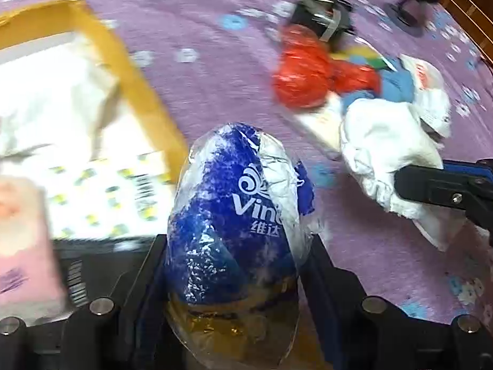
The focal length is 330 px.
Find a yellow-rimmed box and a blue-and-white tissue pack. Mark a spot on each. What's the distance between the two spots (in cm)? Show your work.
Yellow-rimmed box: pixel (119, 69), depth ~ 21.4 cm
Blue-and-white tissue pack: pixel (237, 219), depth ~ 9.9 cm
Difference across the image ~ 11.6 cm
Depth difference = 21.4 - 9.9 = 11.5 cm
Total distance = sqrt(difference across the image**2 + depth difference**2) = sqrt(11.6**2 + 11.5**2) = 16.3 cm
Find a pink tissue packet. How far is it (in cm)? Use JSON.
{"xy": [0, 241], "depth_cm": 12.2}
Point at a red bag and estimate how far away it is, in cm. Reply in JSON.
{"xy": [301, 75], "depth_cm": 22.7}
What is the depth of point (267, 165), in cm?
11.1
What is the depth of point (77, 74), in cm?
20.0
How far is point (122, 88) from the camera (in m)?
0.221
